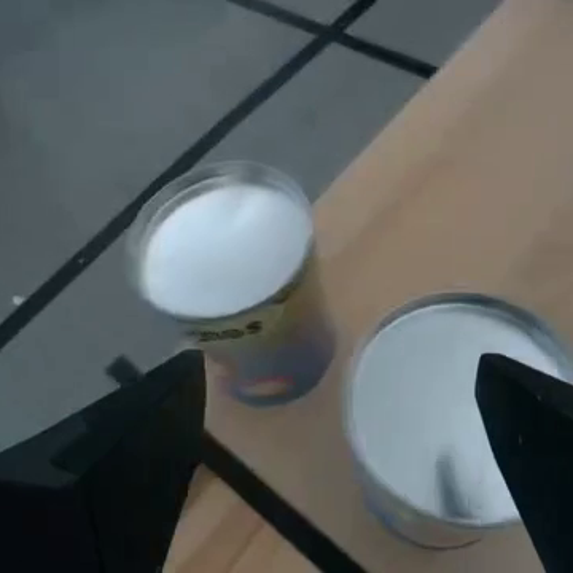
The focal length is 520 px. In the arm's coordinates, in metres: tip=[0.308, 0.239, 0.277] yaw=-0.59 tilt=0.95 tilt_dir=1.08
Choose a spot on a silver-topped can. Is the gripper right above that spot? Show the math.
Silver-topped can: pixel (454, 406)
Going straight down, the gripper lands at: (363, 439)
Error right in the image ≈ 0.026 m
Error up in the image ≈ 0.008 m
Image right, in the arm's axes = (cos(yaw), sin(yaw)) = (cos(-0.59), sin(-0.59)) = (0.831, -0.556)
Image up, in the arm's axes = (-sin(yaw), cos(yaw)) = (0.556, 0.831)
Move = error right · image right + error up · image up = 0.026 · (0.831, -0.556) + 0.008 · (0.556, 0.831) = (0.026, -0.008) m
Target = tip + move = (0.308, 0.239) + (0.026, -0.008) = (0.334, 0.231) m
Distance to move = √(0.026² + (-0.008)²) = 0.027 m
Lined up (within 0.02 m)? 0.027 ≥ 0.02, so no
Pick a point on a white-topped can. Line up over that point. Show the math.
White-topped can: pixel (226, 255)
Going straight down, the gripper lands at: (363, 439)
Error right in the image ≈ -0.043 m
Error up in the image ≈ 0.065 m
Image right, in the arm's axes = (cos(yaw), sin(yaw)) = (cos(-0.59), sin(-0.59)) = (0.831, -0.556)
Image up, in the arm's axes = (-sin(yaw), cos(yaw)) = (0.556, 0.831)
Move = error right · image right + error up · image up = -0.043 · (0.831, -0.556) + 0.065 · (0.556, 0.831) = (0.000, 0.078) m
Target = tip + move = (0.308, 0.239) + (0.000, 0.078) = (0.308, 0.317) m
Distance to move = √(0.000² + 0.078²) = 0.078 m
Lined up to begin with (within 0.02 m)? 0.078 ≥ 0.02, so no
